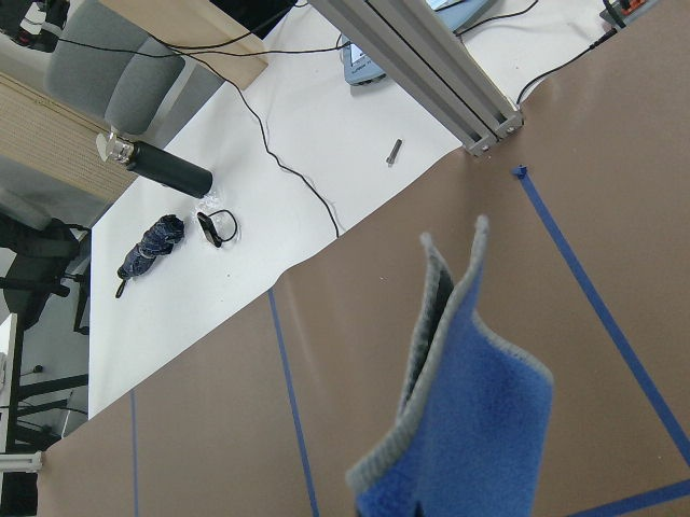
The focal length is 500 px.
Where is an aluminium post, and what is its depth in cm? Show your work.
Location: (430, 65)
Edge pixels: (397, 82), (448, 27)
Size in the image = sqrt((448 - 397)**2 + (82 - 27)**2) = 75 px
True size ~ 6.4 cm
Depth = focal length * true size / size in the image = 500 * 6.4 / 75 = 42.7 cm
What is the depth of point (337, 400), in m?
0.627
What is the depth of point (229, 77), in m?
1.128
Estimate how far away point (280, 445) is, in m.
0.669
